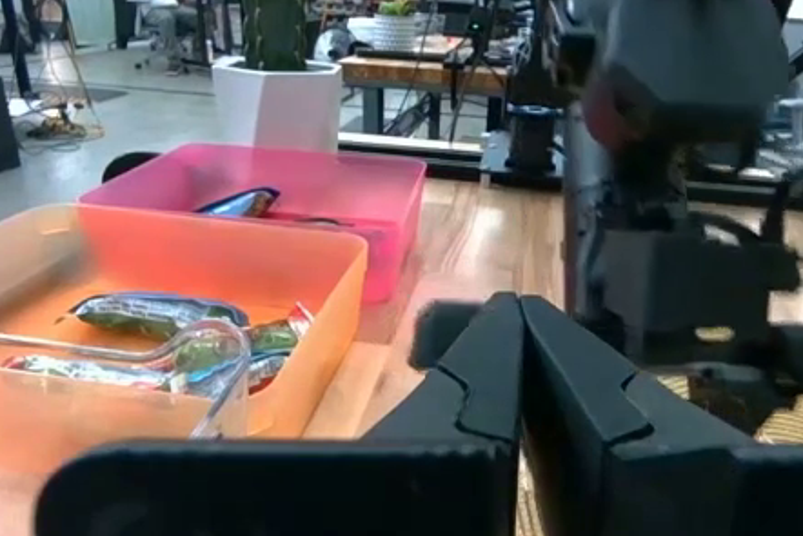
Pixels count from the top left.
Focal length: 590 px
Query: Which direction and how far sideways to align the fingertips with the orange bin @ (x=6, y=280) (mm)? Reply in plain English.
Result: In the left-right direction, the orange bin @ (x=6, y=280) is displaced from the claw by 338 mm to the left.
Query: Project the fingertip-to-orange bin @ (x=6, y=280) vector onto the approach axis: how long is it (mm)? Reply in plain English.
Result: In the gripper's forward direction, the gap from the tips to the orange bin @ (x=6, y=280) measures 271 mm.
